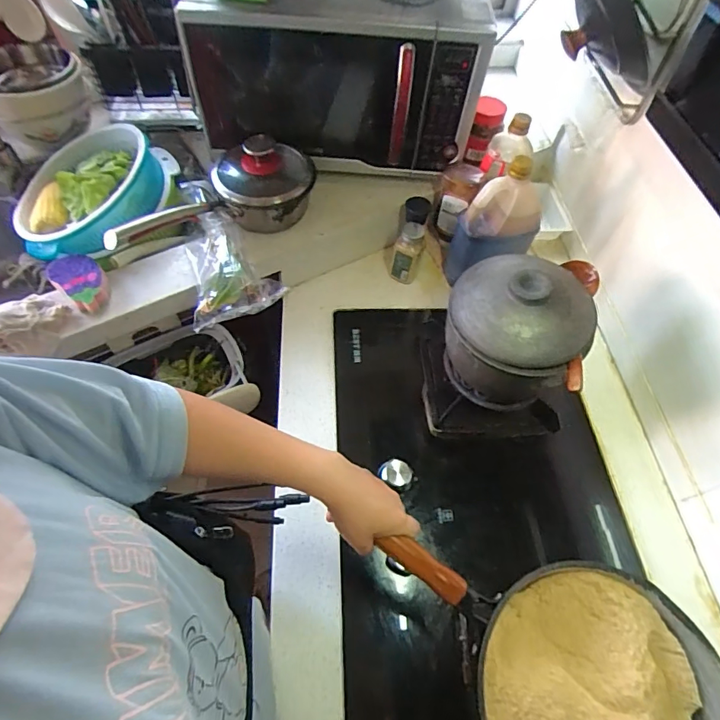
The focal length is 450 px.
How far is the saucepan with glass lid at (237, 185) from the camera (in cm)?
76.1
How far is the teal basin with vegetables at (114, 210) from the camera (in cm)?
82.0
